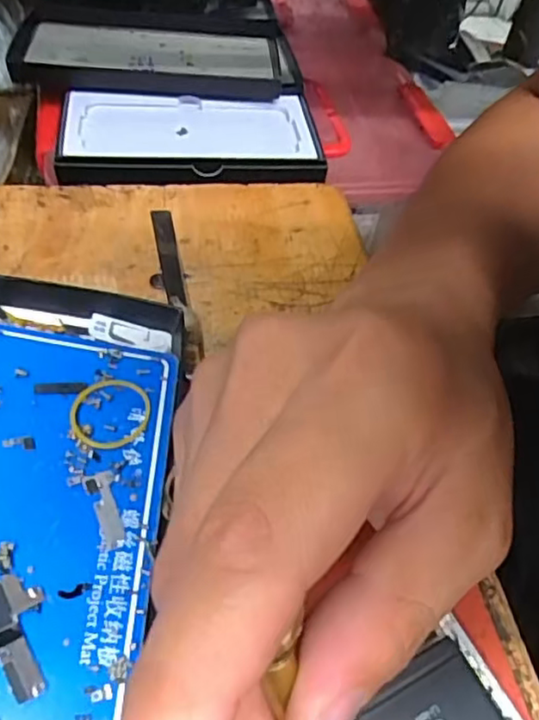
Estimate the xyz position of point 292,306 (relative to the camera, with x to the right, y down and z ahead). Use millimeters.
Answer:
(13, -28, 320)

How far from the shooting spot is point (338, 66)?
548mm

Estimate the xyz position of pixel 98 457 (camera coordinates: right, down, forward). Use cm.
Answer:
(-6.1, 3.5, 22.6)

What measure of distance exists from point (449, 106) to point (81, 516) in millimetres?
574

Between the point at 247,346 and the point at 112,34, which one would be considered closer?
the point at 247,346

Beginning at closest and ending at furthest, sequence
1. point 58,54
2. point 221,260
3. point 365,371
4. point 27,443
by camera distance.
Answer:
point 365,371 → point 27,443 → point 221,260 → point 58,54

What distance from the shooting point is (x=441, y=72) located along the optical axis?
65.6 cm

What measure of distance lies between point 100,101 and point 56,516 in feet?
1.10

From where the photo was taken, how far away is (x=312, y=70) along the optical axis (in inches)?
21.10

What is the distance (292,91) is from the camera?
0.47 meters

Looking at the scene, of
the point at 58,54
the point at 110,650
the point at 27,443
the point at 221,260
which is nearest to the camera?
the point at 110,650

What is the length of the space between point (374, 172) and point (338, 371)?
0.38 metres

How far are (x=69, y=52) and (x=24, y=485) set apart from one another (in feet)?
1.24

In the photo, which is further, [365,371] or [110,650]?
[110,650]

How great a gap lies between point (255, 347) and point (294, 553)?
48 mm

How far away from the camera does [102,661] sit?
7.56 inches

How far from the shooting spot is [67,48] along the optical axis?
1.538 feet

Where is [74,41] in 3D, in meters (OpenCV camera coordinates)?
(-0.149, -0.245, 0.478)

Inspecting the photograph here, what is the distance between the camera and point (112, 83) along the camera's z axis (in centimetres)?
43.5

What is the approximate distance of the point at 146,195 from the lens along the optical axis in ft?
1.19

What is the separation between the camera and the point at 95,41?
0.48m

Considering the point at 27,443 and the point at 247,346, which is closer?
the point at 247,346

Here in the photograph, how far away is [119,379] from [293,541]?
6.41 inches
